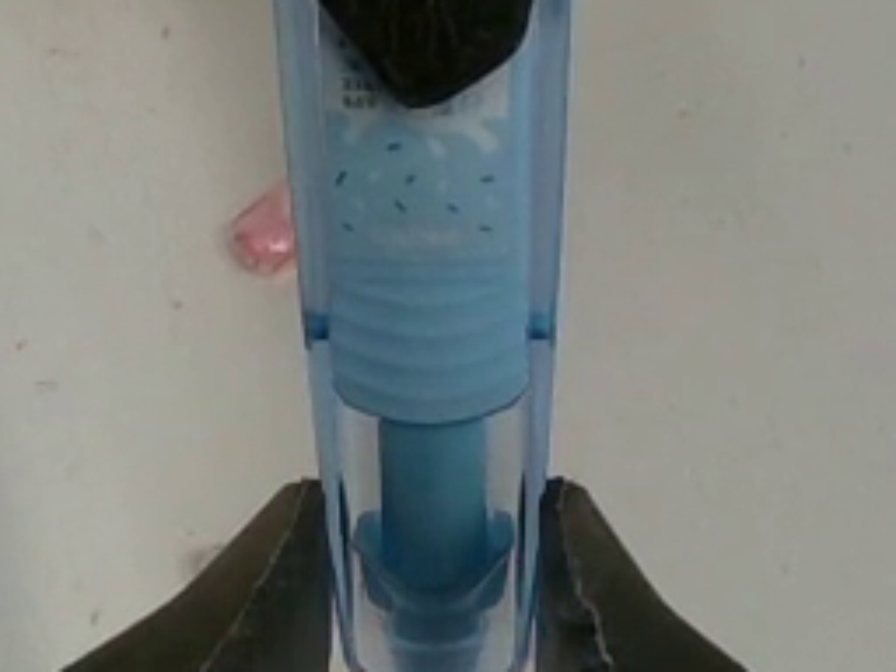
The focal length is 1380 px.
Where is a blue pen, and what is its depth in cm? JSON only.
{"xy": [428, 215], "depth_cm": 12.4}
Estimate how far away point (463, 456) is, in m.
0.135
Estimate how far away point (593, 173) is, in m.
0.471
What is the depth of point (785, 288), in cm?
47.8
